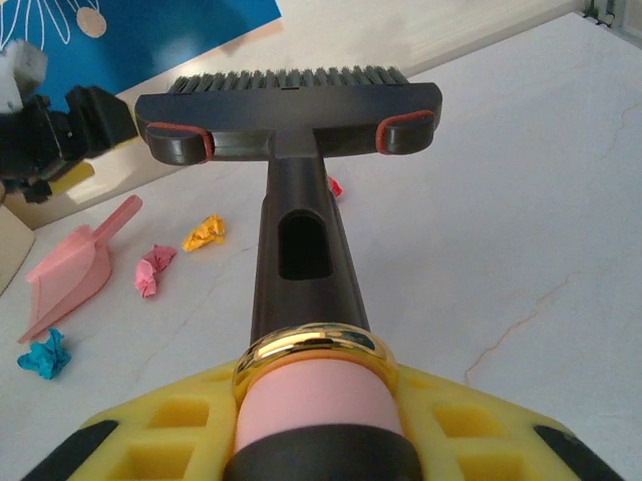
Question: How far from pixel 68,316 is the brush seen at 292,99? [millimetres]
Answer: 435 mm.

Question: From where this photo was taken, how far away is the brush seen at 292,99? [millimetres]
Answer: 179 mm.

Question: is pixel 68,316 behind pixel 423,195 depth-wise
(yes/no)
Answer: Yes.

